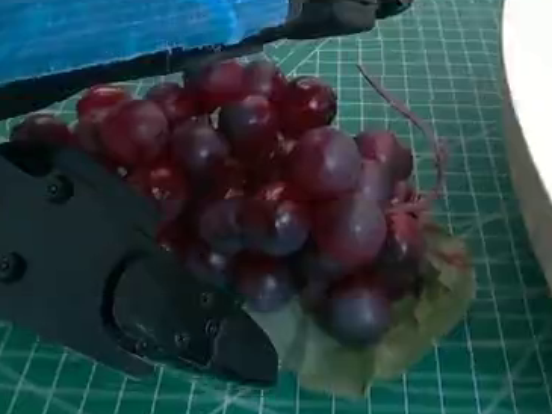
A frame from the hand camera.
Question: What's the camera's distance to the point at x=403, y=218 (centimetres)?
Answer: 17.4 cm

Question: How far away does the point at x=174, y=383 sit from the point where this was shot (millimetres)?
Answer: 172 mm

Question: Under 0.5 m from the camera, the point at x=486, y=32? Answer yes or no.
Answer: yes

